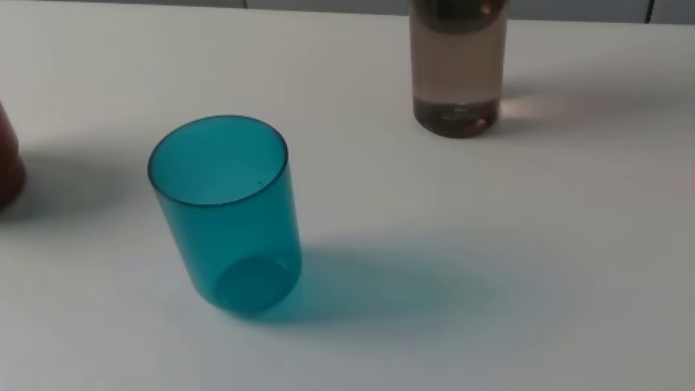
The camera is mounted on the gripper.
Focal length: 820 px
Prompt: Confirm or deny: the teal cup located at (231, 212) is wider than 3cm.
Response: yep

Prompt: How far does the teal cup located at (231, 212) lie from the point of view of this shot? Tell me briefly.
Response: 39.6cm.

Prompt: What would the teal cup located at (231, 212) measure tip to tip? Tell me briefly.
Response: That's around 11.1cm.

